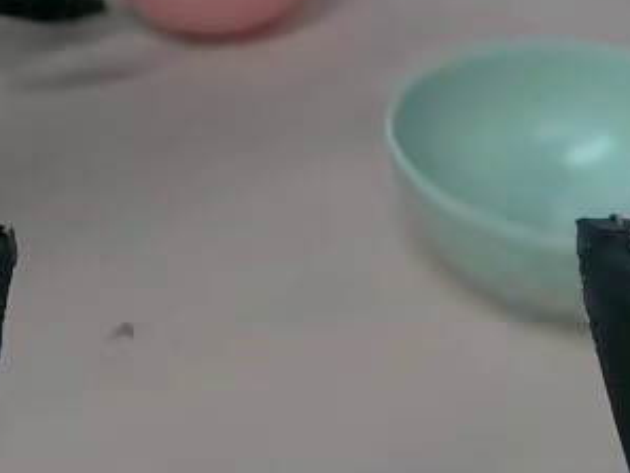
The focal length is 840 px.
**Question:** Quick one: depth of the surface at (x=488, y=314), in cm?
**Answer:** About 28.9 centimeters from the camera.

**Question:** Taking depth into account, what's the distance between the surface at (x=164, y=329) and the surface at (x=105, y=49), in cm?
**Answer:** Somewhere around 21.8 centimeters.

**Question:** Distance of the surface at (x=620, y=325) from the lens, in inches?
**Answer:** It's 3.7 inches away.

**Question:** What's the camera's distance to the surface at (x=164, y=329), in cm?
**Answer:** Roughly 28.5 centimeters from the viewpoint.

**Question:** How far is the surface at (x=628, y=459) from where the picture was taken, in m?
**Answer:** The depth is 0.096 meters.

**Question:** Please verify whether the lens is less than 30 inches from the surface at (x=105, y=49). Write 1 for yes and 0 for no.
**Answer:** 1

